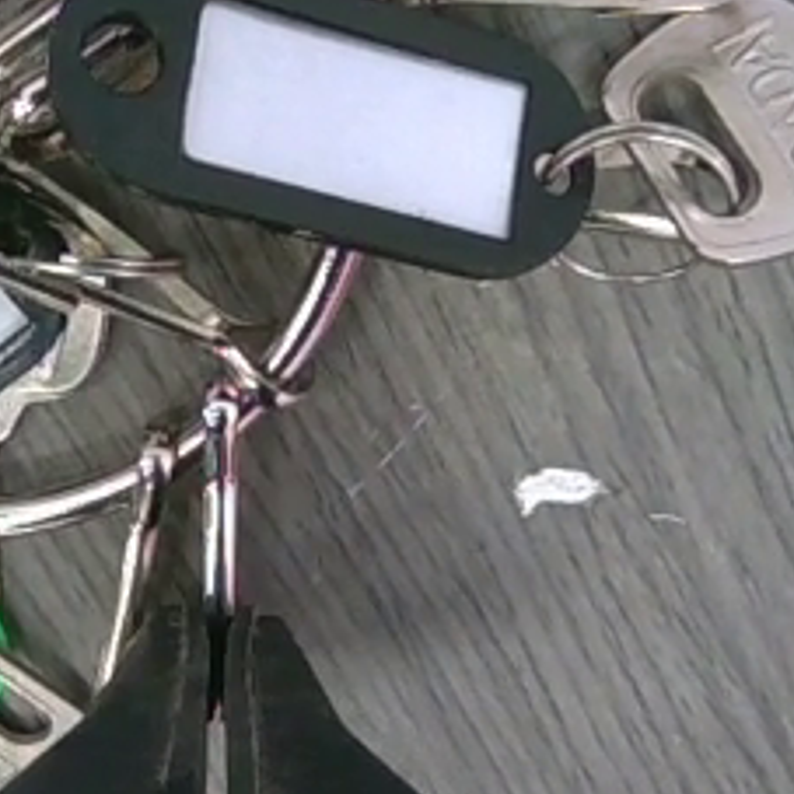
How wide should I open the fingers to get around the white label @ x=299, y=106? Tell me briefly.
That'd be about 13 millimeters.
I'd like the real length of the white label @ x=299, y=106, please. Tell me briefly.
About 27 millimeters, I think.
